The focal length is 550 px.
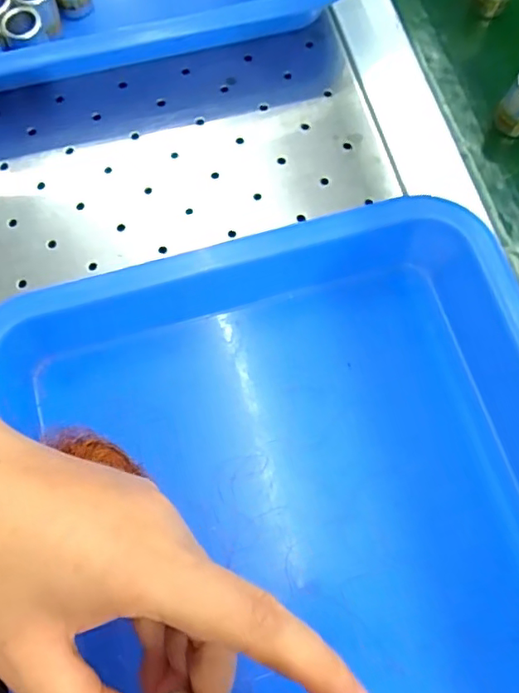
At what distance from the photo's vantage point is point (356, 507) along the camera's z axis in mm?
265

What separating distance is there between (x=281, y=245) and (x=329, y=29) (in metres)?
0.171

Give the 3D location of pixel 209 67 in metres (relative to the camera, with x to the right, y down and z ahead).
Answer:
(-0.032, -0.171, 0.354)

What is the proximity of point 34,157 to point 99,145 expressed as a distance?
0.131 feet

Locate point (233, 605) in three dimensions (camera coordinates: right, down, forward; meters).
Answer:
(-0.007, 0.072, 0.149)

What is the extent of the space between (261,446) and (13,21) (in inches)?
10.95

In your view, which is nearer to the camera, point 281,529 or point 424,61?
point 281,529

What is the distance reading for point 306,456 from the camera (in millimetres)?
271

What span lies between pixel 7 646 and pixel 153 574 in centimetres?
4.6

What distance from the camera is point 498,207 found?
1.097ft

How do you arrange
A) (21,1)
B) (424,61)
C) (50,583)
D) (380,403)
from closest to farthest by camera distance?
1. (50,583)
2. (380,403)
3. (21,1)
4. (424,61)

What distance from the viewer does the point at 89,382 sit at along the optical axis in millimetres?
275

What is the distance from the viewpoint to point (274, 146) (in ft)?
1.106

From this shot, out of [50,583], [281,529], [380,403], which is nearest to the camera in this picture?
[50,583]

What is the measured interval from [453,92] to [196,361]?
9.29 inches

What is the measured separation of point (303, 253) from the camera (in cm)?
28.3

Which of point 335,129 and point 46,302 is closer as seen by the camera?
point 46,302

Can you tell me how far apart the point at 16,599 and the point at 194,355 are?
0.523 ft

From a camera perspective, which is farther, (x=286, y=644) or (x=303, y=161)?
(x=303, y=161)

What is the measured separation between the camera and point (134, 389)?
10.89 inches

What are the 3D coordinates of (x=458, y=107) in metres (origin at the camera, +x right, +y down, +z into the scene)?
(0.119, -0.144, 0.360)

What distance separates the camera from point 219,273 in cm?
27.5

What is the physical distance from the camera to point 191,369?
282mm
